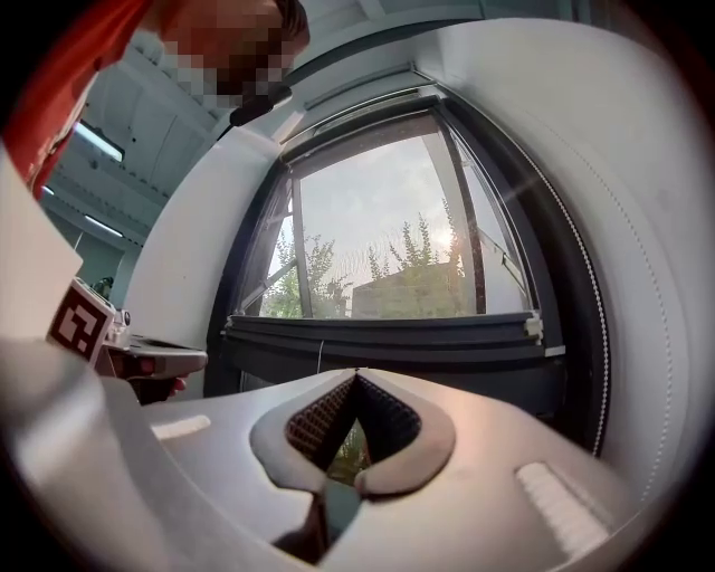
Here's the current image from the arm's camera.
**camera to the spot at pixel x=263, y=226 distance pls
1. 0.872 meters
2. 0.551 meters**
2.

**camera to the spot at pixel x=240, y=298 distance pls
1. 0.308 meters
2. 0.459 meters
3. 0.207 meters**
2.

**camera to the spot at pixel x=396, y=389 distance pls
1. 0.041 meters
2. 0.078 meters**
2.

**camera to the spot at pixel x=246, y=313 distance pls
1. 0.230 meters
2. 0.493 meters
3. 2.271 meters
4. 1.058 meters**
2.

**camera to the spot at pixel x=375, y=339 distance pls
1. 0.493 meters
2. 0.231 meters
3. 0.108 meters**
2.

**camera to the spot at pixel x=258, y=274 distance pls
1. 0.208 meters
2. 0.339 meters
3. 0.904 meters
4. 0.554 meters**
4.

